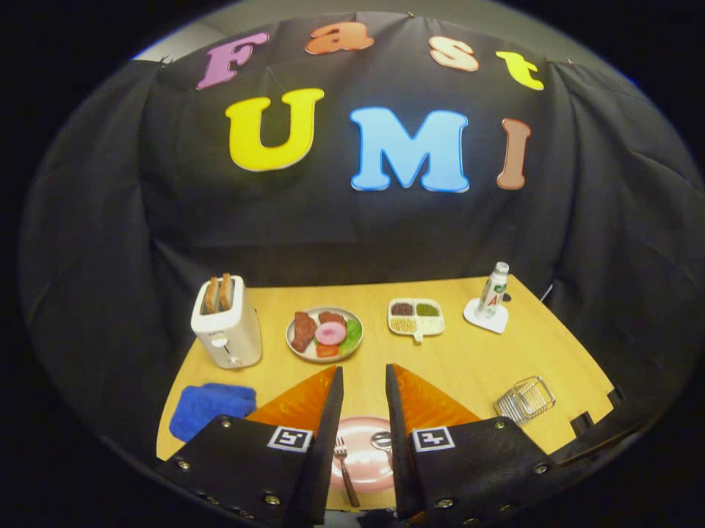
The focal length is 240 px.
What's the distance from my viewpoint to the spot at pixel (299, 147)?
It's about 60.5 centimeters away.
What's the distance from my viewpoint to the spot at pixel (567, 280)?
It's about 74.9 centimeters away.
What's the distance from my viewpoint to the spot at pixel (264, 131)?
It's about 57.4 centimeters away.
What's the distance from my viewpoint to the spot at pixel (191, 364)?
It's about 49.8 centimeters away.
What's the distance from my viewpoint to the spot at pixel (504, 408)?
It's about 34.3 centimeters away.
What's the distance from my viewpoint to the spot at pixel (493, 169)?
It's about 64.6 centimeters away.
